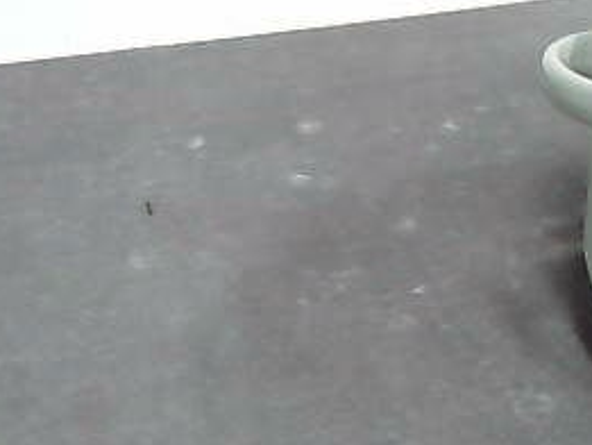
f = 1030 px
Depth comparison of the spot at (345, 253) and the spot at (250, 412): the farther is the spot at (345, 253).
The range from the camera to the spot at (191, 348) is 394 mm.
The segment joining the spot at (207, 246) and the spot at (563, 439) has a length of 204 mm.
